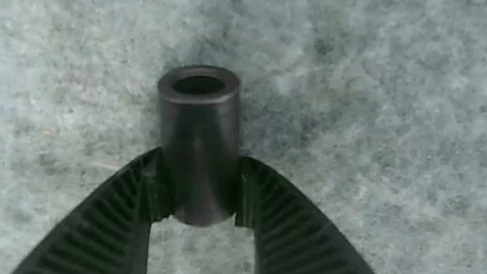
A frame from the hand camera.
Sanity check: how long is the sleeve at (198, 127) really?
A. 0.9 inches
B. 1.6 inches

B

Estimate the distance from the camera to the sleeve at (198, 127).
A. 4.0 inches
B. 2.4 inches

A

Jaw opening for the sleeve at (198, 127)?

0.7 inches

